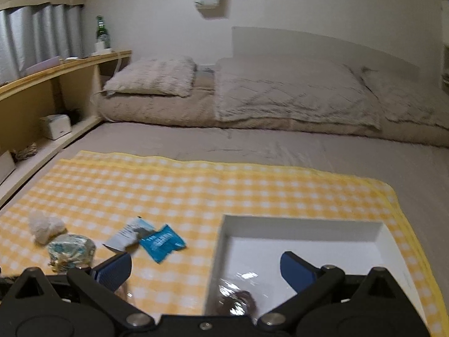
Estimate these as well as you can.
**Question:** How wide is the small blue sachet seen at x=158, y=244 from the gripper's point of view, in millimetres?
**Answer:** Something like 64 millimetres.

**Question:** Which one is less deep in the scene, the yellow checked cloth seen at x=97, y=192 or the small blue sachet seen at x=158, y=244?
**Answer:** the small blue sachet

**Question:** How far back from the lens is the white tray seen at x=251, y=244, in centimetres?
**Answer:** The white tray seen at x=251, y=244 sits about 39.9 centimetres away.

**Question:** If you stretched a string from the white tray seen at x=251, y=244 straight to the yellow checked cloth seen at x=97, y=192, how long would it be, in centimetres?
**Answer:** That's roughly 39.6 centimetres.

